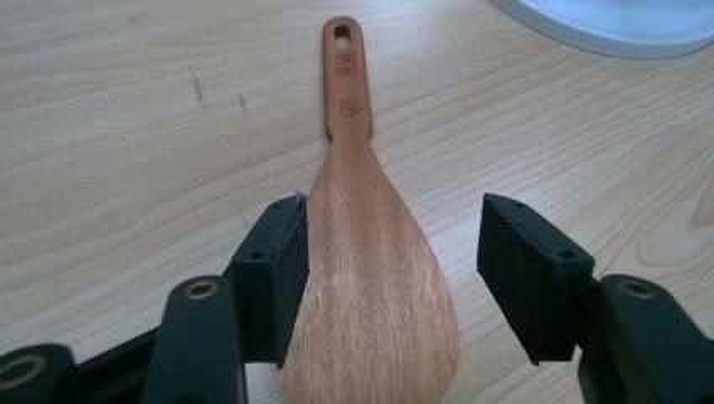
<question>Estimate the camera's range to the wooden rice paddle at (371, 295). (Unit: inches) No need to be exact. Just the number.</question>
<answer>6</answer>
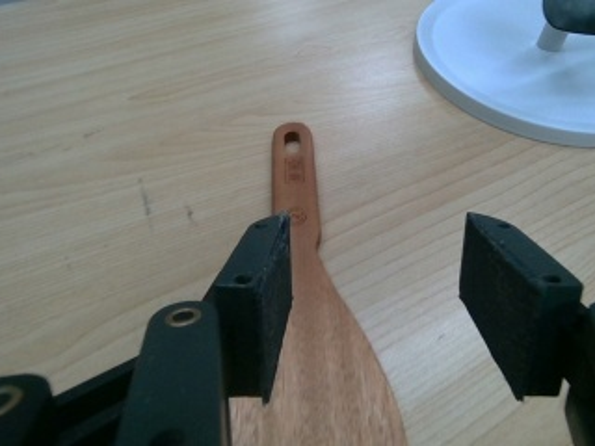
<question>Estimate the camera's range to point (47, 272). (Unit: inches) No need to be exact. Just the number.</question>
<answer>8</answer>
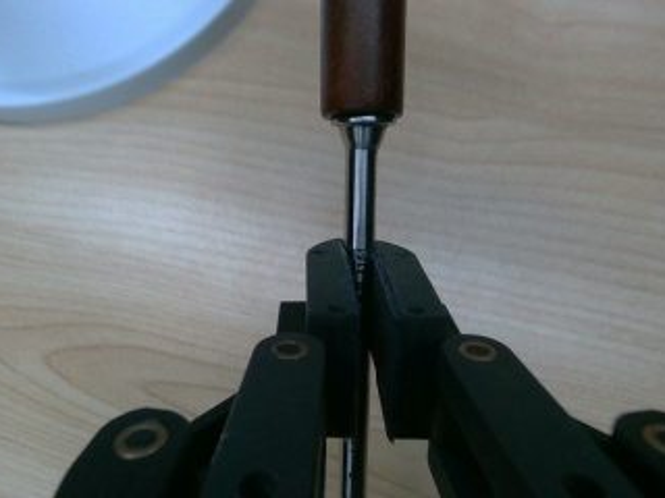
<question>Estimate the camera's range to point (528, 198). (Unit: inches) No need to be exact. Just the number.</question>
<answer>7</answer>
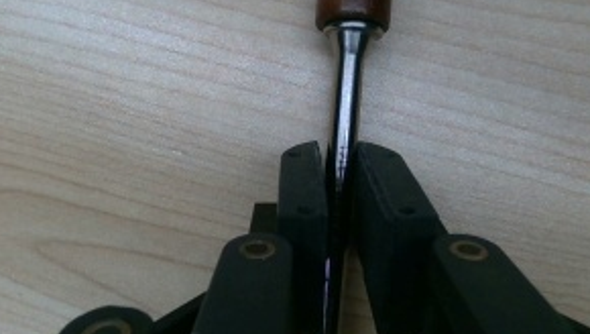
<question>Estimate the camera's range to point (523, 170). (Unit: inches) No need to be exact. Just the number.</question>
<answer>4</answer>
